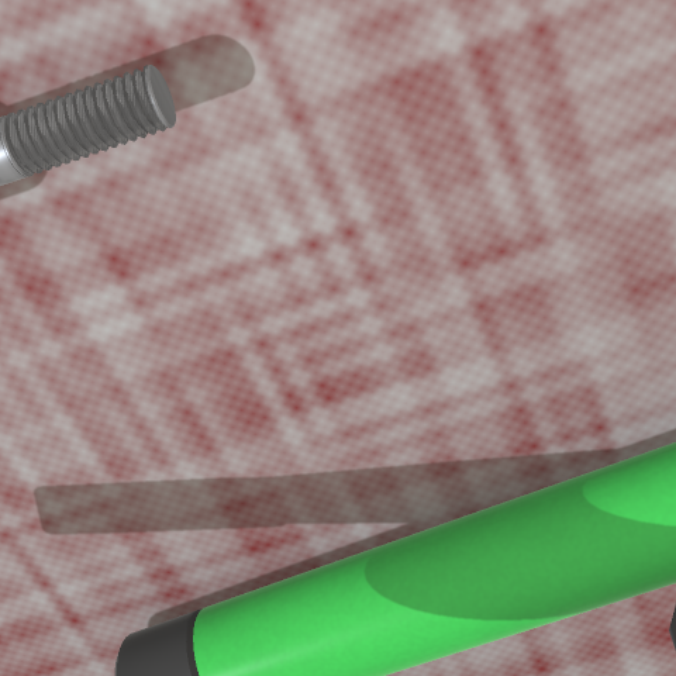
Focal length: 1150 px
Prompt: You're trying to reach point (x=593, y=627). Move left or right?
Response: right

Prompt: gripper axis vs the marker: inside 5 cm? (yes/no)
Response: yes

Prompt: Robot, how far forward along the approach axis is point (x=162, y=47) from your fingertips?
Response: 1.6 cm

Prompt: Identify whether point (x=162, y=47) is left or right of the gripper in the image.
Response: left

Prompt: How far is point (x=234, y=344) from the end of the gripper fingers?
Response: 3.2 cm

